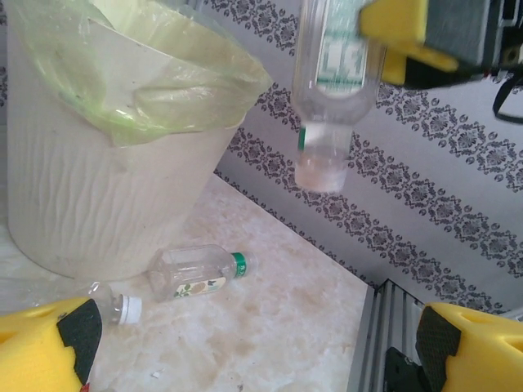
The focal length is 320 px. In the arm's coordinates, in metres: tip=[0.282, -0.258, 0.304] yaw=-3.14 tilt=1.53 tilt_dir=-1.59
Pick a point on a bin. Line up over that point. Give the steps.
Bin: pixel (89, 196)
Spot straight below the gripper: below the image
Error right in the image: about -0.119 m
Error up in the image: about 0.214 m
Image right, in the arm's axes = (cos(yaw), sin(yaw)) = (cos(-3.14), sin(-3.14)) = (-1.000, -0.002)
Image up, in the arm's axes = (-sin(yaw), cos(yaw)) = (0.002, -1.000)
Move = error right * image right + error up * image up = -0.119 * (-1.000, -0.002) + 0.214 * (0.002, -1.000) = (0.119, -0.214) m
New position = tip + move = (0.282, -0.258) + (0.119, -0.214) = (0.401, -0.472) m
Distance to move = sqrt(0.119^2 + (-0.214)^2) = 0.245 m
Lined up before the move (within 0.02 m)? 0.245 >= 0.02, so no
